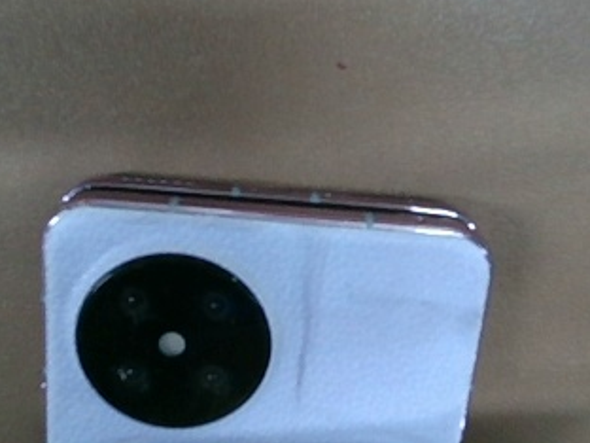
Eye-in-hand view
Prompt: I'd like to know the distance between the spot at pixel 212,125 and the phone seen at 260,409. Report lengths in cm.
Response: 4.8 centimetres.

Prompt: Distance from the spot at pixel 558,247 to the spot at pixel 530,233? Report lengths in cm.
Response: 0.6 centimetres.

Prompt: Depth estimate for the phone seen at 260,409, please. Report lengths in cm.
Response: 12.5 centimetres.

Prompt: Is the camera more than 20 centimetres away from the spot at pixel 551,177?
Response: No.

Prompt: depth of the spot at pixel 99,434
Report lengths in cm.
Response: 12.7 centimetres.

Prompt: What's the camera depth reading for the spot at pixel 212,125? Report lengths in cm.
Response: 11.7 centimetres.

Prompt: how far away is the spot at pixel 551,177 from the spot at pixel 99,434
Report lengths in cm.
Response: 8.8 centimetres.

Prompt: How far back from the lens is the spot at pixel 526,146? Report lengths in cm.
Response: 11.9 centimetres.

